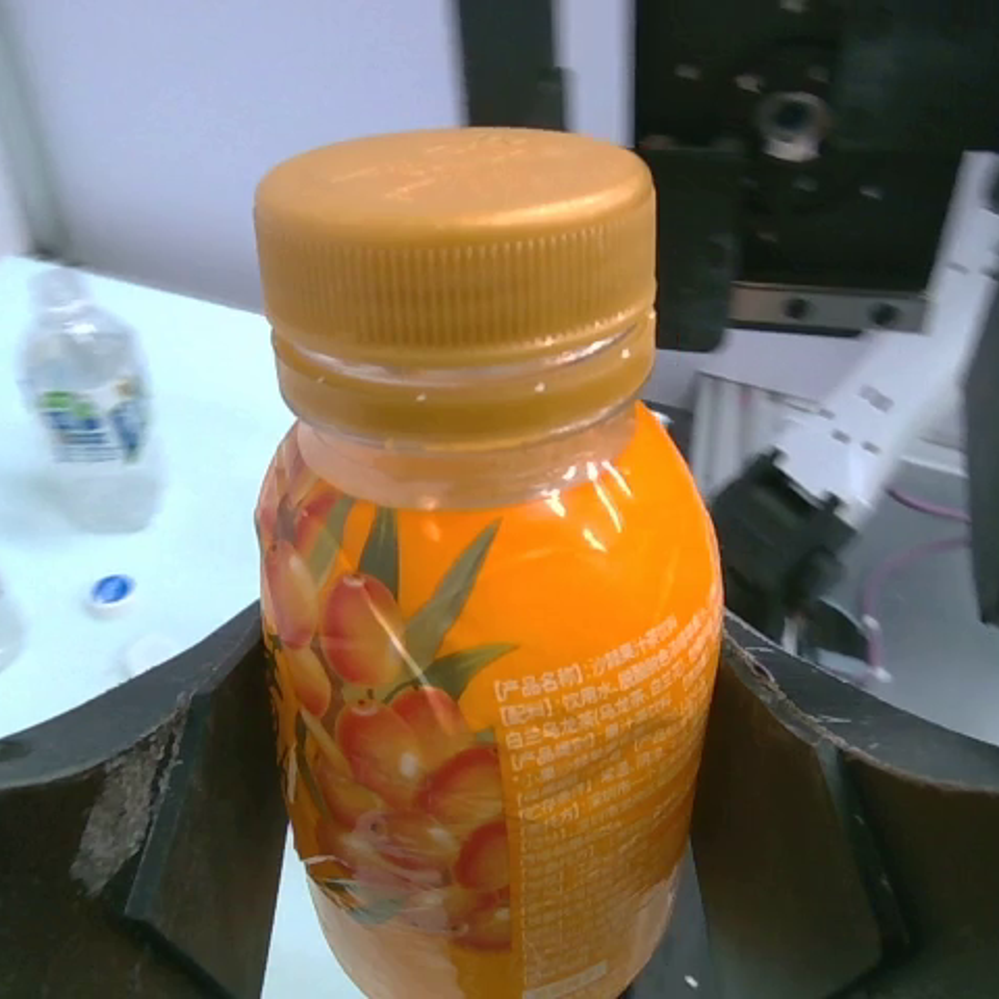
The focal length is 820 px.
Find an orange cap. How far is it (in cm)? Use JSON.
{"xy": [458, 275], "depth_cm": 6.9}
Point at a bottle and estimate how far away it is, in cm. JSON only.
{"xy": [496, 598], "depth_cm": 8.2}
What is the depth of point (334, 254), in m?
0.071
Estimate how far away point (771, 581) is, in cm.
49.7
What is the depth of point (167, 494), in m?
0.634
